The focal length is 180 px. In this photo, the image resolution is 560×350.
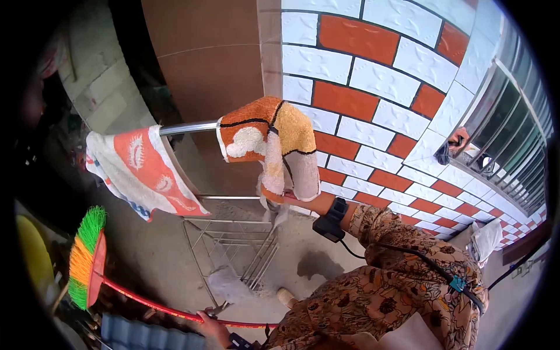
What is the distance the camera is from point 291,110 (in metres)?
0.213

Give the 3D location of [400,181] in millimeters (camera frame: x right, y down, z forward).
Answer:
(536, 17, 710)

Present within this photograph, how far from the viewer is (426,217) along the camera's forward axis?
2.901 ft

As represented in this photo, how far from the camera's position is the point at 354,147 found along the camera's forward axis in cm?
65.5

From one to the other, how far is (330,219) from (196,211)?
373 mm

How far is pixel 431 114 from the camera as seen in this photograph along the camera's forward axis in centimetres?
39.5

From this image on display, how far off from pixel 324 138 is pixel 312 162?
455 mm

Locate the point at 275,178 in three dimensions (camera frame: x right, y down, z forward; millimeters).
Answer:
(-13, 0, 242)

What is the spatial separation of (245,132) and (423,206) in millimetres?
1059

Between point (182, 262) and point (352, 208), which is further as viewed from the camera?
point (182, 262)

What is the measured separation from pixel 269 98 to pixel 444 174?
799 millimetres

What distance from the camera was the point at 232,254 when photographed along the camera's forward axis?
1174 mm

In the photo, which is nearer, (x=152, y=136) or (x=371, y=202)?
(x=152, y=136)

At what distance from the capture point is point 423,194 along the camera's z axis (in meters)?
0.719

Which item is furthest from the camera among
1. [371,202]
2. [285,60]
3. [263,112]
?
[371,202]

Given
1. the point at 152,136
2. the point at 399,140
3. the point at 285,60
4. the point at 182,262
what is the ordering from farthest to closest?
the point at 182,262 > the point at 399,140 > the point at 285,60 > the point at 152,136

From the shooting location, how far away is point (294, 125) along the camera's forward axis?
8.89 inches

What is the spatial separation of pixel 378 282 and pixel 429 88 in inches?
20.29

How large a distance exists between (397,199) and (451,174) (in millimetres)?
344

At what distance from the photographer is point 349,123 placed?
22.63 inches

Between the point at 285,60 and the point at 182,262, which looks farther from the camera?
the point at 182,262

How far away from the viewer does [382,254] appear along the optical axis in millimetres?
244

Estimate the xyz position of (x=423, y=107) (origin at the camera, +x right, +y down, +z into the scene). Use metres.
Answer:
(0.423, -0.216, 0.395)
